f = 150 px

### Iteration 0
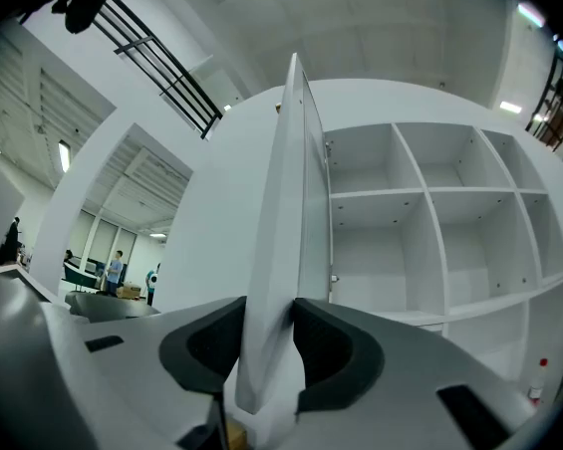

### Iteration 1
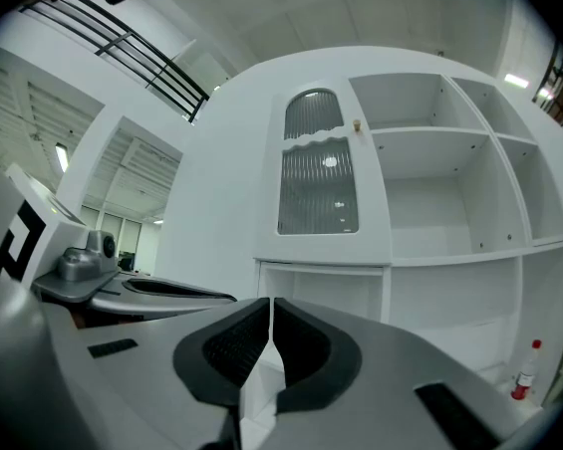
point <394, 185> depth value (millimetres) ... 486
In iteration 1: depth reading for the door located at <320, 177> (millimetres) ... 344
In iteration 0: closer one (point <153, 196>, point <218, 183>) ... point <218, 183>
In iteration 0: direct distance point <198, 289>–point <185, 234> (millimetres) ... 466
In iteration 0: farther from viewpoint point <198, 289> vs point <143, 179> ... point <143, 179>
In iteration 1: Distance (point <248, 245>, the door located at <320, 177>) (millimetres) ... 464
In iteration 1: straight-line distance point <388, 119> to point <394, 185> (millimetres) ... 342
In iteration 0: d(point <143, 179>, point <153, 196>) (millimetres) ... 464
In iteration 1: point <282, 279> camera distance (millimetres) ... 430
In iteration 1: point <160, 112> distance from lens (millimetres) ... 1095
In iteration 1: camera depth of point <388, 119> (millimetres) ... 529
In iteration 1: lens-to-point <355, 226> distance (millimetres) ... 282
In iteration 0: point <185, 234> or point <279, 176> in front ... point <279, 176>
